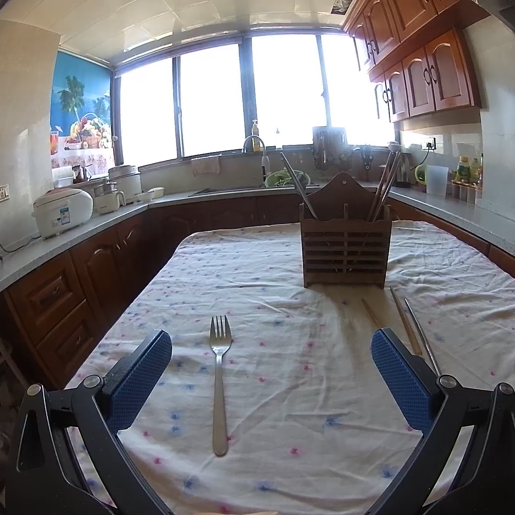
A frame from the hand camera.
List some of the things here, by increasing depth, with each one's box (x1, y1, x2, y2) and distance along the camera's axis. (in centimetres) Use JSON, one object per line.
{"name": "chopstick", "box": [389, 286, 423, 357], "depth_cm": 23.8}
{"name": "silver fork", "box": [210, 315, 231, 456], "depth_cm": 29.9}
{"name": "brown wooden utensil holder", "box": [299, 174, 392, 288], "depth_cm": 37.8}
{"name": "white electric pot", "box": [95, 191, 126, 214], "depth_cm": 128.9}
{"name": "white rice cooker", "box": [109, 165, 142, 202], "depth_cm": 152.8}
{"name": "silver faucet", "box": [242, 135, 270, 181], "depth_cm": 169.9}

